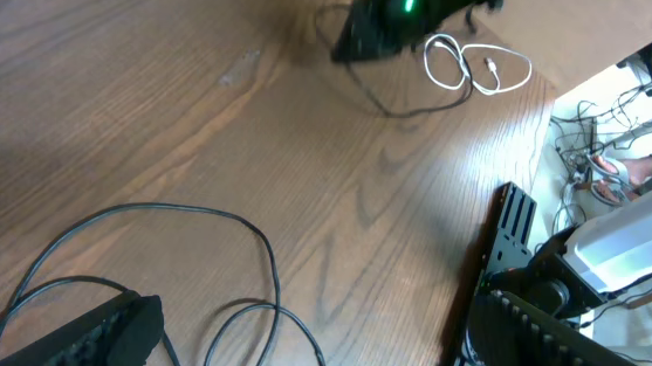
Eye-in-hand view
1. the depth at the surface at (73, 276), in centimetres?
It's about 34.2 cm away.
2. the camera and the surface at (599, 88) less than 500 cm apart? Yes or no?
Yes.
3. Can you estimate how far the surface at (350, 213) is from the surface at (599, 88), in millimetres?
Somewhere around 3164 mm.
